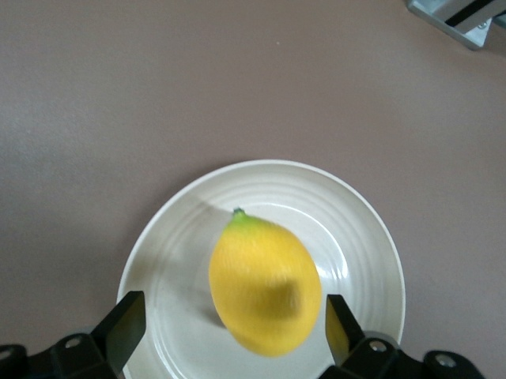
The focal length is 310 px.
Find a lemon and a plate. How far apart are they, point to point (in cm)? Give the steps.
Lemon: at (264, 288), depth ≈ 16.4 cm
Plate: at (359, 238), depth ≈ 23.0 cm
Offset in the image plane ≈ 7.5 cm
Depth offset = 23.0 - 16.4 = 6.6 cm
Straight-line distance = sqrt(offset in the image plane^2 + depth offset^2) = sqrt(7.5^2 + 6.6^2) = 10.0 cm
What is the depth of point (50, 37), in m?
0.203
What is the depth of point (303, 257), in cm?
18.5
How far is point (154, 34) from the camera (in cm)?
21.8
